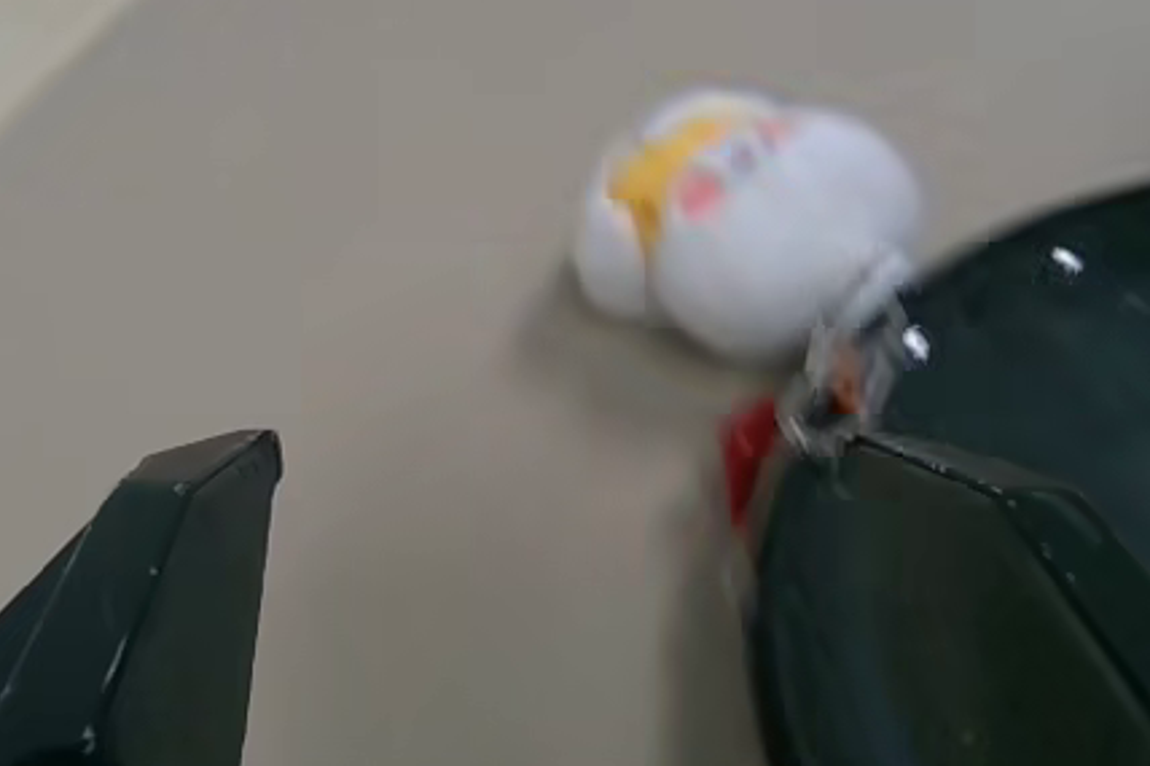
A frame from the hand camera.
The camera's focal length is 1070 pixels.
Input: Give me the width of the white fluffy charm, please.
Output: 2.5 in, roughly.
